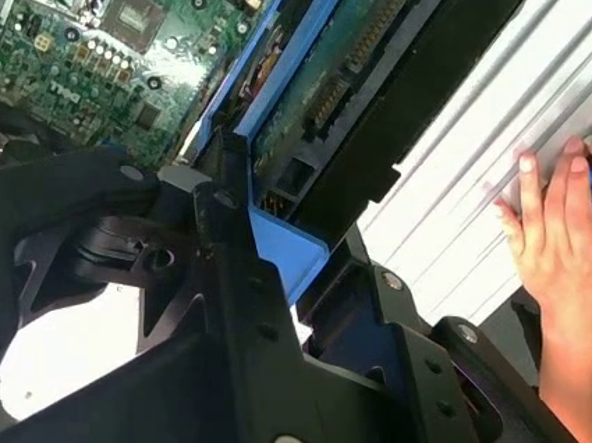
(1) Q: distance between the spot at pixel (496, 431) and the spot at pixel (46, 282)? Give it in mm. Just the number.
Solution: 91
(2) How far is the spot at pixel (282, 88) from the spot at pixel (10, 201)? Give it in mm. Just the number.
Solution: 86
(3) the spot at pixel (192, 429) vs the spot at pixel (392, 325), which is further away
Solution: spot at pixel (392, 325)
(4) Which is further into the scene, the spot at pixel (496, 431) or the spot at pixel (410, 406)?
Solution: spot at pixel (496, 431)
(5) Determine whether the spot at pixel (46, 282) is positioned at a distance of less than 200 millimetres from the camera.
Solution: yes
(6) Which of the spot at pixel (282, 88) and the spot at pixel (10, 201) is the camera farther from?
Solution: spot at pixel (282, 88)
